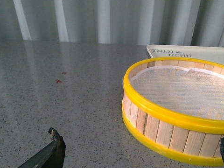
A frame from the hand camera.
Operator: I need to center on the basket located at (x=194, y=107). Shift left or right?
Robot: right
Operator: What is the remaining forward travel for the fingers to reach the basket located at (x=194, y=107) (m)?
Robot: approximately 0.177 metres
